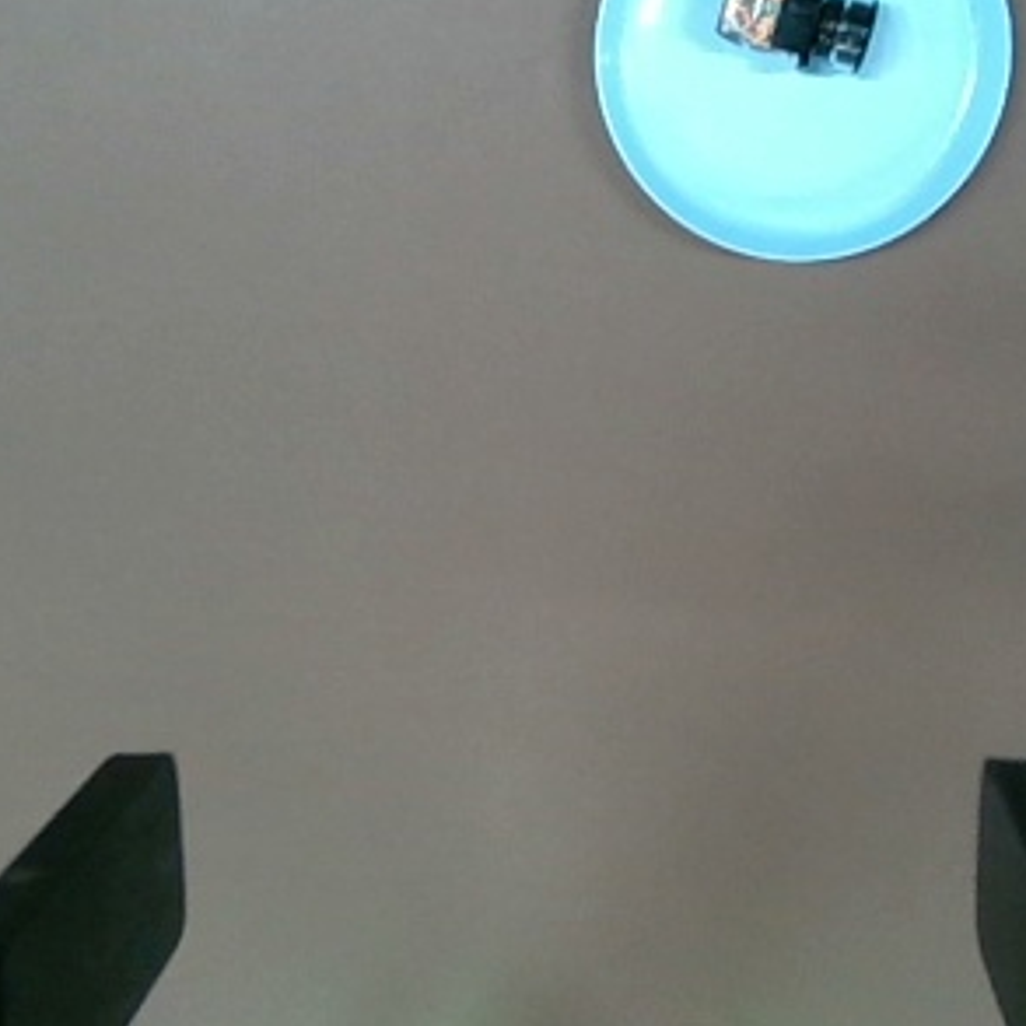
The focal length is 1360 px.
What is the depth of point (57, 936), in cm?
12.0
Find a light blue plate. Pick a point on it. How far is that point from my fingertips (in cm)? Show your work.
Where the fingertips would meet: at (580, 833), depth ≈ 16.4 cm
Light blue plate: at (800, 166), depth ≈ 62.7 cm
Ahead = object depth - fingertip depth = 62.7 - 16.4 = 46.3 cm
Right of the fingertips ≈ 7.2 cm
Down from the fingertips ≈ -13.3 cm
Distance = sqrt(ahead^2 + right^2 + down^2) = sqrt(46.3^2 + 7.2^2 + (-13.3)^2) = 48.7 cm
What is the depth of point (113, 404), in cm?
66.9
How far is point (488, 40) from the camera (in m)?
0.63
